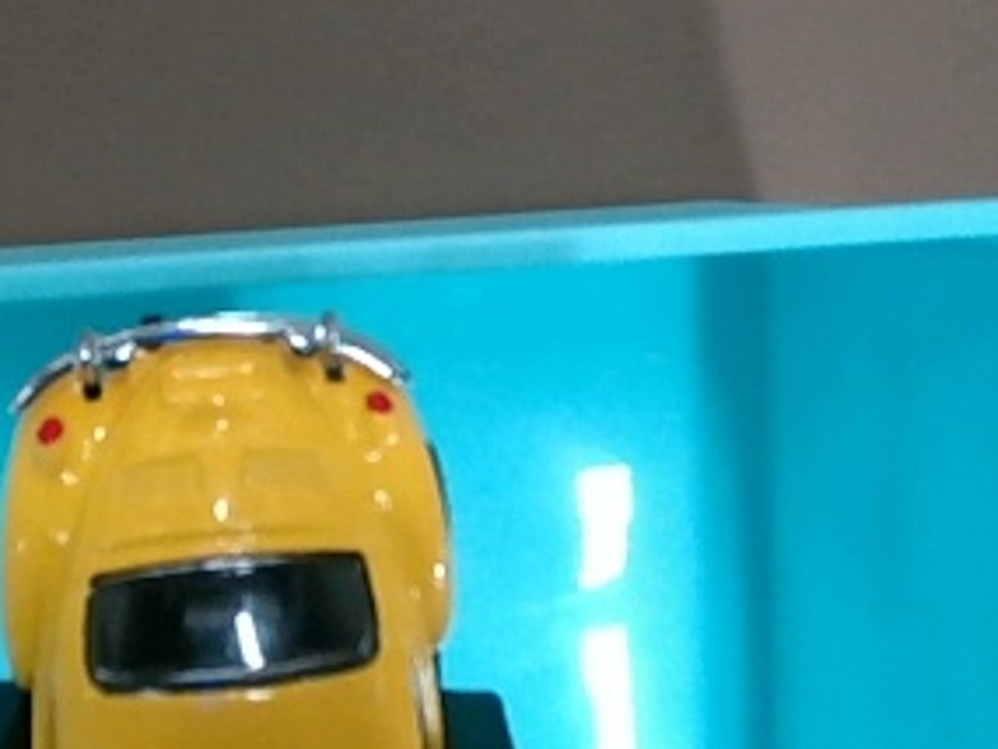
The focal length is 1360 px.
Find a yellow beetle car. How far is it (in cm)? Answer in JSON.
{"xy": [222, 526], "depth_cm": 12.4}
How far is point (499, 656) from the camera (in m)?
0.266
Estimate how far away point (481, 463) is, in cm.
26.1
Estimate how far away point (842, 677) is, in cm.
23.3
